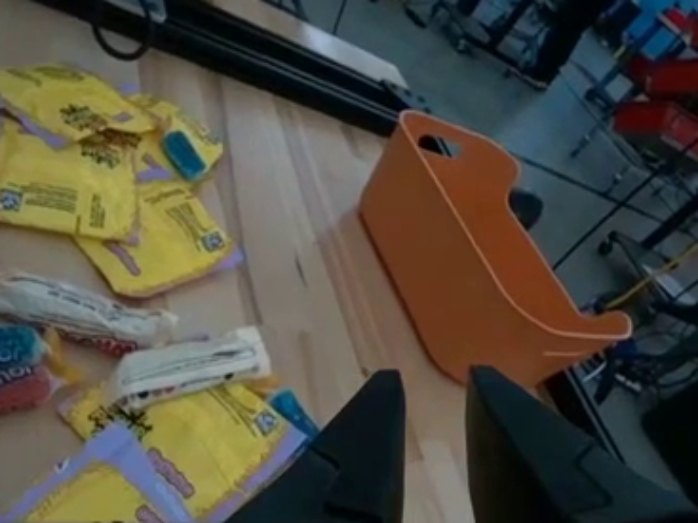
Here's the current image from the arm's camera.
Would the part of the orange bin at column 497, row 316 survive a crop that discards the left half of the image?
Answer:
Yes
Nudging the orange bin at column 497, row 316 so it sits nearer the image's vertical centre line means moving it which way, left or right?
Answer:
Left
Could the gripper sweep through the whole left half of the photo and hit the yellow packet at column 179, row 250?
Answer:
Yes
